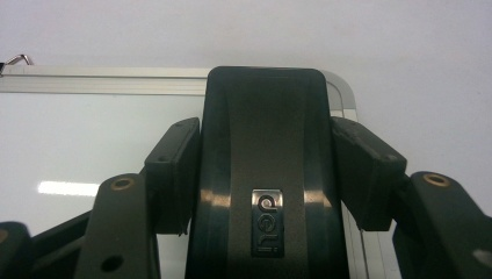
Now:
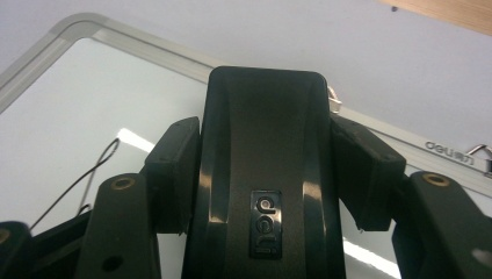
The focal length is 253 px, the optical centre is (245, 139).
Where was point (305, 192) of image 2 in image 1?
moved
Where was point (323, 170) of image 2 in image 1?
on the gripper
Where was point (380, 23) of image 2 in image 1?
out of view
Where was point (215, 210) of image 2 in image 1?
moved
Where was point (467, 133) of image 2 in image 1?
[18, 49]
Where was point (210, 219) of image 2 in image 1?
moved
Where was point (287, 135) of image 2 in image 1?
moved
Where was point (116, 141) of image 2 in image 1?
out of view
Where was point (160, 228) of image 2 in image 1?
on the gripper
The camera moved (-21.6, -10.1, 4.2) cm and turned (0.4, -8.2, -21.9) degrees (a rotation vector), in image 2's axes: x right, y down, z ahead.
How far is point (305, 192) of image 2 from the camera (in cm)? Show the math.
Match in image 1: it moved, so can't triangulate
Depth by eye ≈ 7.6 cm
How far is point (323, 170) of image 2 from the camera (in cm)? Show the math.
Match in image 1: it moves with the camera, so can't triangulate
Depth by eye ≈ 8.0 cm
